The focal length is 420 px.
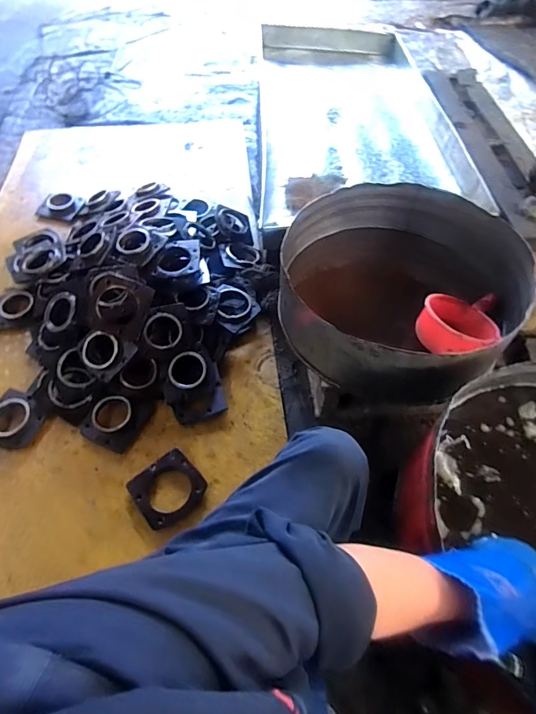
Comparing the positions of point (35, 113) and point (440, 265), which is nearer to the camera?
point (440, 265)

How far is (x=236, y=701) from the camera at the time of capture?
21.8 cm

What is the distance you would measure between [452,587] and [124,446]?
2.883 feet

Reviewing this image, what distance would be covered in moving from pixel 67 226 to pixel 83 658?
1646mm

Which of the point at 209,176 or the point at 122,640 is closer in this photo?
the point at 122,640

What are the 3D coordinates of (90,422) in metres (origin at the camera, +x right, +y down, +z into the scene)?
(-0.478, 0.171, 1.127)

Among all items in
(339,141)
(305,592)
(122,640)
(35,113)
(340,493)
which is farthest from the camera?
(35,113)

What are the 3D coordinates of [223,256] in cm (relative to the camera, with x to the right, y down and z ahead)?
(-14.8, -33.1, 134.3)

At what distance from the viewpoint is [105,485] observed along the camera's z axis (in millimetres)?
1040

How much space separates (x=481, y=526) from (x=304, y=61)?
2.077 m

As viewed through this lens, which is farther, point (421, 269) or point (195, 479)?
point (421, 269)

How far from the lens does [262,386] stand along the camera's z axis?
1176 millimetres

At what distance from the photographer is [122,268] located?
118.6 cm

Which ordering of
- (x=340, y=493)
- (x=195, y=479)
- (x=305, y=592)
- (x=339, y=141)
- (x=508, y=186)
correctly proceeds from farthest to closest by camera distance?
(x=339, y=141)
(x=508, y=186)
(x=195, y=479)
(x=340, y=493)
(x=305, y=592)

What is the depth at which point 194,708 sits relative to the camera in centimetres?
19.8

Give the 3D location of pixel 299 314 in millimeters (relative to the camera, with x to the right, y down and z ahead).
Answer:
(68, -96, 917)

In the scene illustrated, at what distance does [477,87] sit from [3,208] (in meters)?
2.096

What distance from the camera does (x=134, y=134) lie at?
71.17 inches

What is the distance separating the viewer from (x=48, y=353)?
1.190 m

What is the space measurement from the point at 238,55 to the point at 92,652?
2627 mm

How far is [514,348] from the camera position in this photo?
116.6 cm

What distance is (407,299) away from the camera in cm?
122.8

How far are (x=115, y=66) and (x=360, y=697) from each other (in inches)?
105.44
